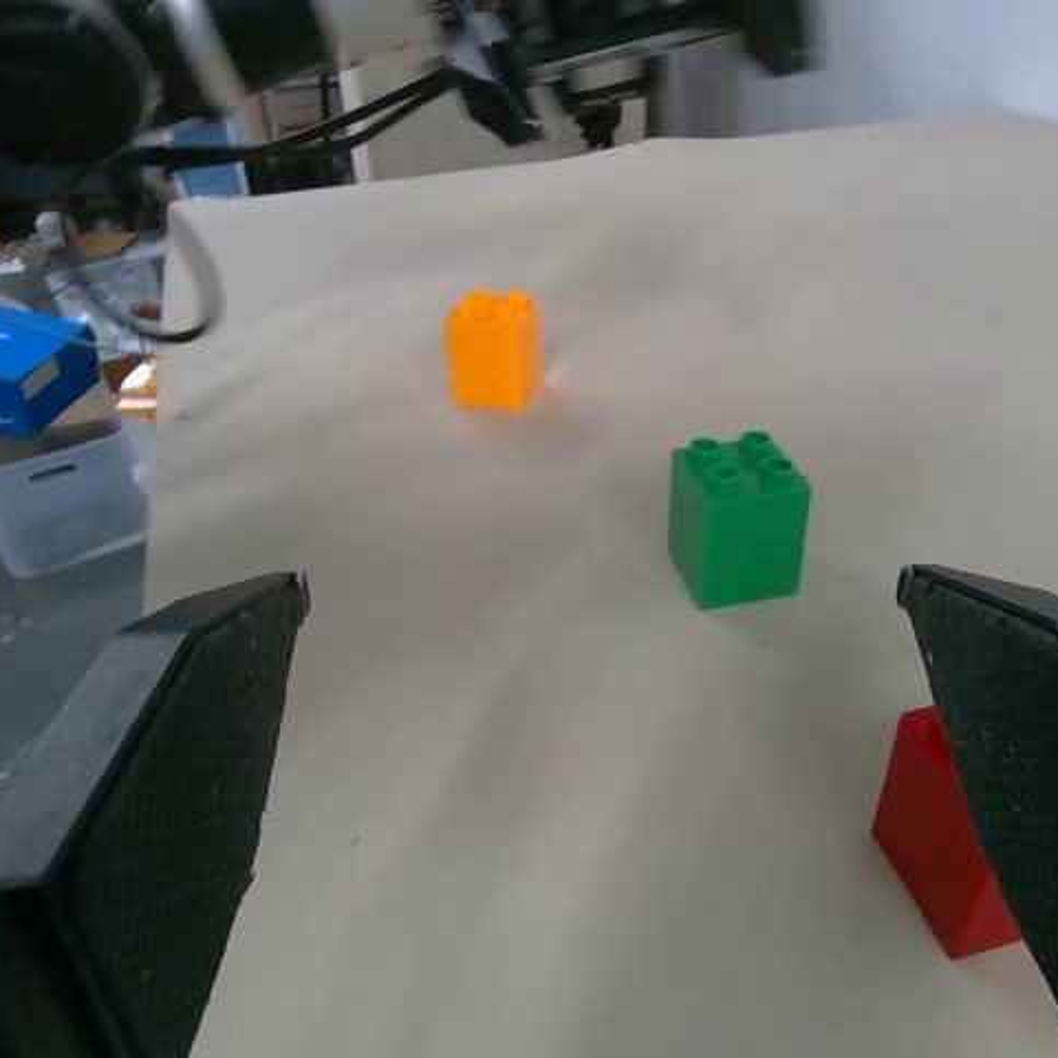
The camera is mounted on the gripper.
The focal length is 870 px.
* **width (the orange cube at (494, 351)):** 42 mm
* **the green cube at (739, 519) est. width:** 42 mm
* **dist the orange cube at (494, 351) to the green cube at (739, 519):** 153 mm
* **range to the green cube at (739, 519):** 243 mm
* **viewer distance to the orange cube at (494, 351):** 356 mm
